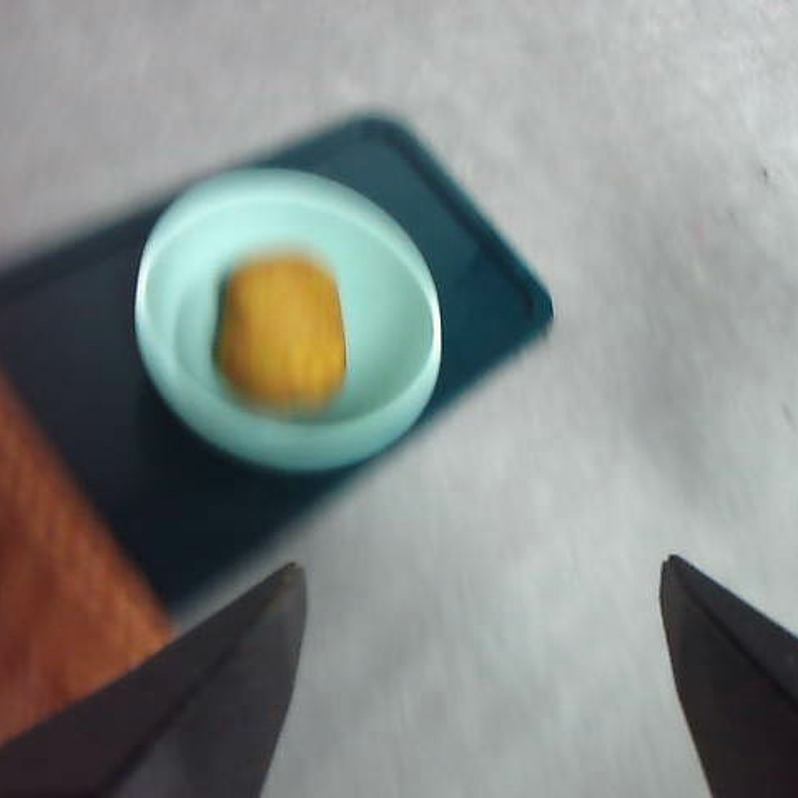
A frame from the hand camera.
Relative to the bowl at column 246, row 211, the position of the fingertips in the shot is lower.
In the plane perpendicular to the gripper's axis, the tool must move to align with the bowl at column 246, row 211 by 4.3 inches left and 1.2 inches up.
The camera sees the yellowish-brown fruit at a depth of 12.6 inches.
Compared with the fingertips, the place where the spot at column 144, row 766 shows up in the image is lower.
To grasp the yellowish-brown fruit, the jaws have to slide left.
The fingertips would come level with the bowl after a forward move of 9.5 inches.
